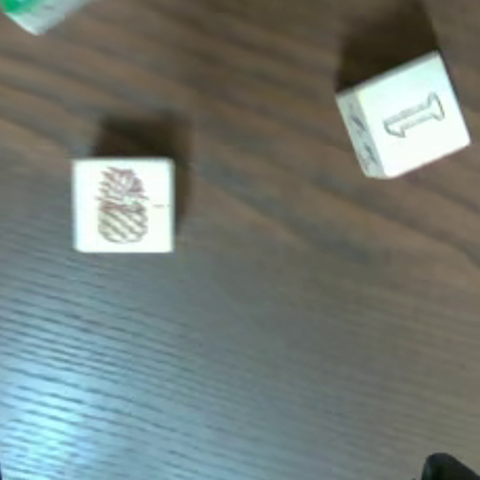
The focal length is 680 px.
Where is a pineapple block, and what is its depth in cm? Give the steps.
Position in the image: (122, 184)
Endpoints: (74, 206), (174, 206)
Apparent span = 174 - 74 = 100 px
Physical span ≈ 3.1 cm
Depth = focal length × physical span / apparent span = 680 × 3.1 / 100 = 21.1 cm
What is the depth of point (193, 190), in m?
0.244
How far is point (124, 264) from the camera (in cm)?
24.7
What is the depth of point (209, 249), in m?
0.248
